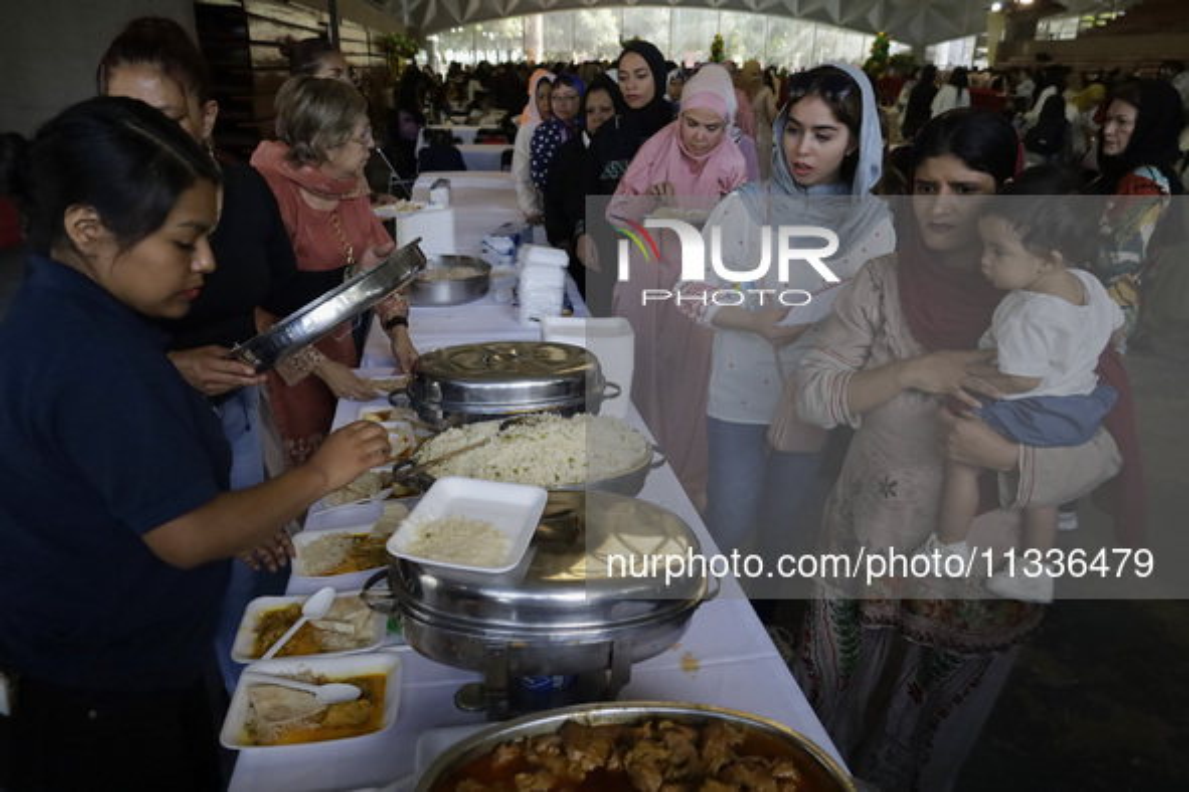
nearer to lens (the plastic serving spoon near (318, 690) / the surface at (1008, 366)):
plastic serving spoon near (318, 690)
the surface at (497, 495) z-depth (feet):
4.8
measured depth of the white plastic plate near (475, 507) (feet):
4.7
the metal serving tray near (330, 310) or the food container near (556, 606) farther away:
metal serving tray
